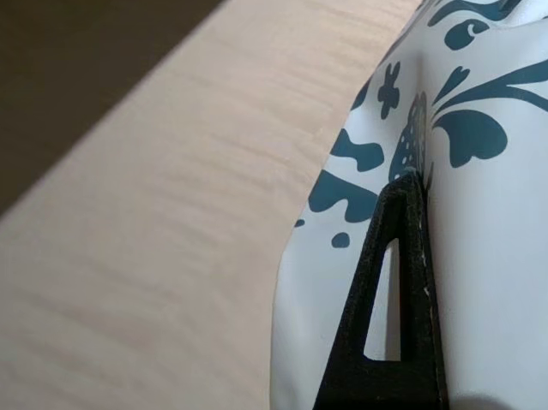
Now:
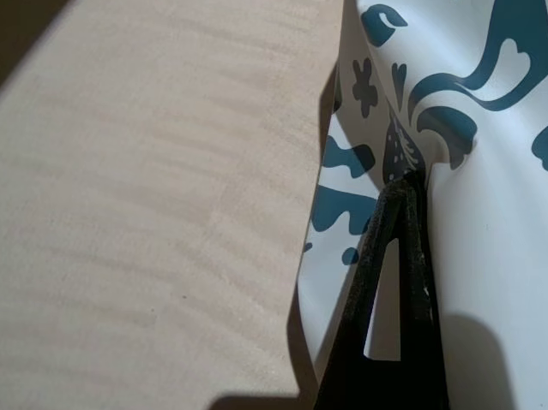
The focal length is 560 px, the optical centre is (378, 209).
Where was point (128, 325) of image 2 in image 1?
[254, 187]
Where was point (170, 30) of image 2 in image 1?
[307, 7]
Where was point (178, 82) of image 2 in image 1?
[309, 41]
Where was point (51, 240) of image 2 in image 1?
[211, 127]
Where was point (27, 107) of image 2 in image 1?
[206, 44]
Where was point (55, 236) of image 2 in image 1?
[214, 125]
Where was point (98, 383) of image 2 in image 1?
[230, 219]
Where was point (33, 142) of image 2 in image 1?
[207, 66]
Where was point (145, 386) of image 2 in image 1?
[260, 227]
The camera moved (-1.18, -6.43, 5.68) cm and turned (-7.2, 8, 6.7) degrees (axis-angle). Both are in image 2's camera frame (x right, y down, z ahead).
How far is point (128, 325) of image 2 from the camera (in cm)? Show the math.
In image 1: (254, 187)
Lens distortion: small
Without the rotation = (254, 187) rotated by (7.2, -8, -6.7) degrees = (161, 134)
Disparity in y = 134 − 325 = -191 px
Pixels from centre = 134 − 209 = -75 px
Depth = (focal length × move down − pixels from centre × move ahead) / disparity = (560 × (-6.43) − (-75) × 5.68) / (-191) = (-3600.8 − (-426)) / (-191) = -3174.8 / (-191) = 16.6 cm
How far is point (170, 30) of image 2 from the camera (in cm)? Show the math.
In image 1: (307, 7)
Lens distortion: small
Without the rotation = (307, 7) rotated by (7.2, -8, -6.7) degrees = (189, -69)
Disparity in y = -69 − 30 = -99 px
Pixels from centre = -69 − 209 = -278 px
Depth = (focal length × move down − pixels from centre × move ahead) / disparity = (560 × (-6.43) − (-278) × 5.68) / (-99) = (-3600.8 − (-1579.04)) / (-99) = -2021.76 / (-99) = 20.4 cm
